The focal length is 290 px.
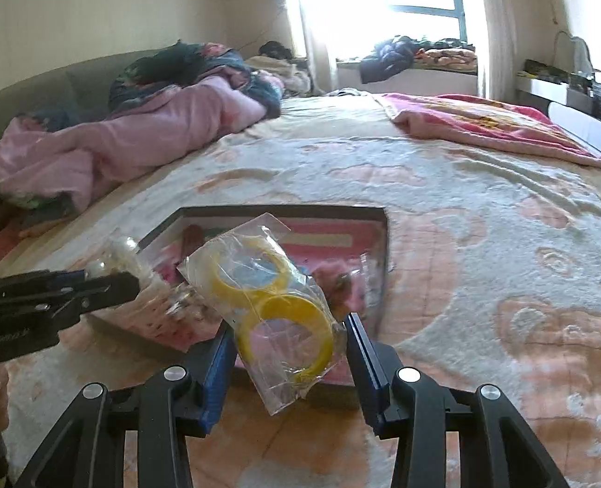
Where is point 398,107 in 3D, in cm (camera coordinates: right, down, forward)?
(40.1, -55.2, 101.1)

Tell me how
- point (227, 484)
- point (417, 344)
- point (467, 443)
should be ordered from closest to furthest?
1. point (467, 443)
2. point (227, 484)
3. point (417, 344)

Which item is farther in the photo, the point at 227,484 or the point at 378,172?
the point at 378,172

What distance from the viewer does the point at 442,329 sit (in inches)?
8.43

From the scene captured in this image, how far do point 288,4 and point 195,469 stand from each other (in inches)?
115.85

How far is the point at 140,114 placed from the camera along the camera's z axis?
68.5 centimetres

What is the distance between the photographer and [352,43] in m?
2.435

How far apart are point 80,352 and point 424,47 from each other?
122.29 inches

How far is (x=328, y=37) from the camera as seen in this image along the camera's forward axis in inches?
80.84

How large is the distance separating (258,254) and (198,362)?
0.181 ft

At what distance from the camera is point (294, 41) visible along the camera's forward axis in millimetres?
2174

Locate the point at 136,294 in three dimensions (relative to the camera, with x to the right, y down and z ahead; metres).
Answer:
(-0.099, 0.030, 0.150)

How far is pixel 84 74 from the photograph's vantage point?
97.7 centimetres

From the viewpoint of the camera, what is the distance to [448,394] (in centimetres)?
6.7

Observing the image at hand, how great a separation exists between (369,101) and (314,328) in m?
1.431

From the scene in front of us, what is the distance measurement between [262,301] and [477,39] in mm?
3061

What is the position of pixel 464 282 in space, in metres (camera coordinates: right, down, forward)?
(0.167, 0.038, 0.255)

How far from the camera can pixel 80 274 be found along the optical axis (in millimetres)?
148

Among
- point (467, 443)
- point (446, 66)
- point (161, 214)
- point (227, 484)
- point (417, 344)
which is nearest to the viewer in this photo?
point (467, 443)

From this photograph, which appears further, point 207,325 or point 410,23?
point 410,23

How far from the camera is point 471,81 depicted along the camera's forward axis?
199.4 cm

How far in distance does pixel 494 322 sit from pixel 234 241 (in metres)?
0.232

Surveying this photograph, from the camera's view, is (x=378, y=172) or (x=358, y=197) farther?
(x=378, y=172)
